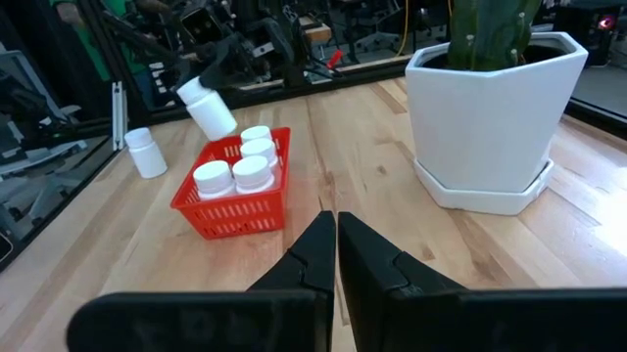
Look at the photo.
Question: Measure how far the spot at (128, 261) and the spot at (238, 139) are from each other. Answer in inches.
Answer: 7.2 inches or so.

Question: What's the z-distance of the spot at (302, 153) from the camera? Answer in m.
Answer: It's about 0.479 metres away.

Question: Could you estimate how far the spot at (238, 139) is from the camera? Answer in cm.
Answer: Depth: 40.5 centimetres.

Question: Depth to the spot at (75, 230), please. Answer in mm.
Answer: 402 millimetres.

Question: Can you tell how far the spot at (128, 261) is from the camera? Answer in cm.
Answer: Somewhere near 33.4 centimetres.

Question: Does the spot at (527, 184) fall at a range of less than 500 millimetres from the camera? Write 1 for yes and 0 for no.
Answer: 1

